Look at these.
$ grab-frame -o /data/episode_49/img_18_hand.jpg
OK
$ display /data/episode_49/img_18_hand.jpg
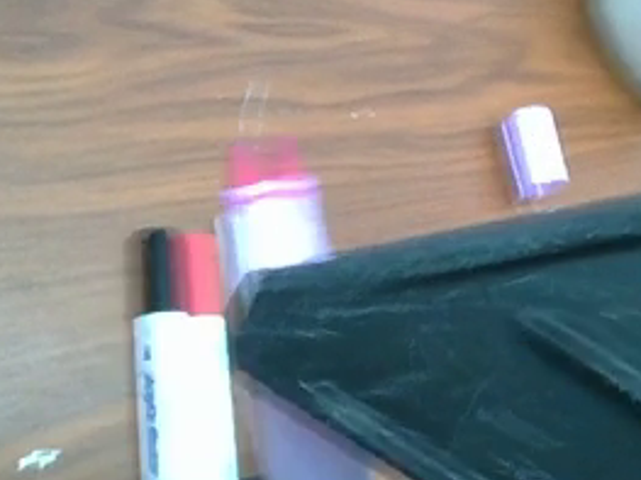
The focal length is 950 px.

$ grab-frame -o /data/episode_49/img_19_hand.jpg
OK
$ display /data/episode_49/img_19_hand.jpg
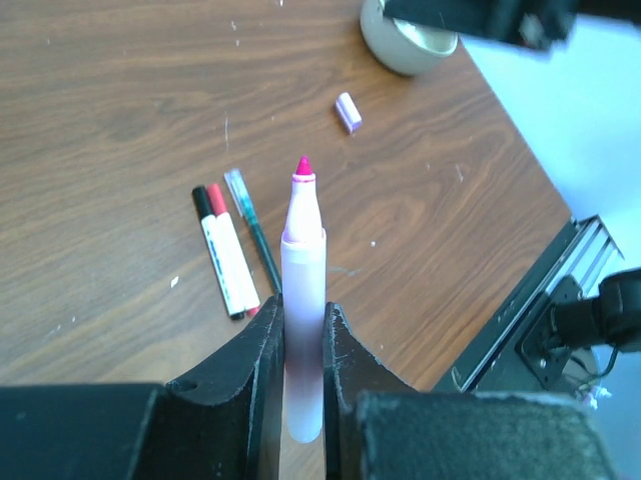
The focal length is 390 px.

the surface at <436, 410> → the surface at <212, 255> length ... 32.2cm
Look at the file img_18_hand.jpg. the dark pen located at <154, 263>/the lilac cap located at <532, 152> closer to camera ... the dark pen
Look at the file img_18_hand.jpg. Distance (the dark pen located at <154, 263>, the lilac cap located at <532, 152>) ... 21.2cm
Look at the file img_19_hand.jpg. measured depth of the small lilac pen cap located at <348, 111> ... 45.7cm
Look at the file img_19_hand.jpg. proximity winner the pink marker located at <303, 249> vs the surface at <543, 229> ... the pink marker located at <303, 249>
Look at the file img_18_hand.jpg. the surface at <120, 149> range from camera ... 33.8cm
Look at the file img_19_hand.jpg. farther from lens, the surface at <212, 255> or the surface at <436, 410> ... the surface at <212, 255>
